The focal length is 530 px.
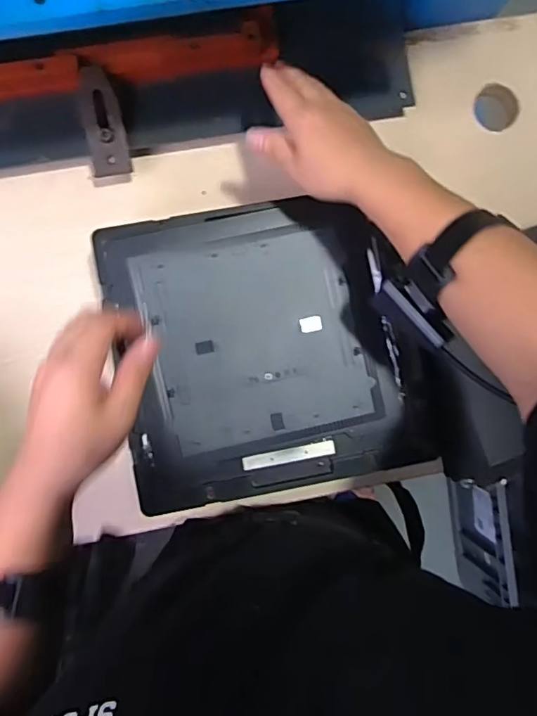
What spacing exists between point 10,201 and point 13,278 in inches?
3.15

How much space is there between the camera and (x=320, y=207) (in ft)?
1.647

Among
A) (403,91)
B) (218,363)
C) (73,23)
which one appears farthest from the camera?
(403,91)

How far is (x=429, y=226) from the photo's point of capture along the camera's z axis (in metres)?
0.387

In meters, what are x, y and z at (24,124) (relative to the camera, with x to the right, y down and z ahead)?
(-0.244, -0.233, 0.532)

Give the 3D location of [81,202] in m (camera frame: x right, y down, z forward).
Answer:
(-0.198, -0.165, 0.566)

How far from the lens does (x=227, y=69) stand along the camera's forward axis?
533mm

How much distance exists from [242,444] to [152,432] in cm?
8.4

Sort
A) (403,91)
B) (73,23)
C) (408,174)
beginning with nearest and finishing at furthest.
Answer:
(73,23)
(408,174)
(403,91)

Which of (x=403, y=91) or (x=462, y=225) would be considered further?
(x=403, y=91)

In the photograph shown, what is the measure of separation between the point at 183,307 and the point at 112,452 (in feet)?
0.596

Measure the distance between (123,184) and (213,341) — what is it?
8.20 inches

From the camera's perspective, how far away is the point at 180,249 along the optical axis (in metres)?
0.492

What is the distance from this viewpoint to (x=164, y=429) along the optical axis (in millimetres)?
498

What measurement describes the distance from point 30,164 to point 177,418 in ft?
1.014

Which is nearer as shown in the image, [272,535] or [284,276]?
[272,535]

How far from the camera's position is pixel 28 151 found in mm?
549

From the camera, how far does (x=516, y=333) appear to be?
1.123 ft

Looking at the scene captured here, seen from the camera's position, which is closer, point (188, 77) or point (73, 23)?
point (73, 23)

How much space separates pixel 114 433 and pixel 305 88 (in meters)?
0.322

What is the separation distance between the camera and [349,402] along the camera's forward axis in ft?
1.678

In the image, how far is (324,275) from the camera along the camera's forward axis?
50.9 cm

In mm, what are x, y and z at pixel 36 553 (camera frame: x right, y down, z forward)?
(-149, 125, 343)
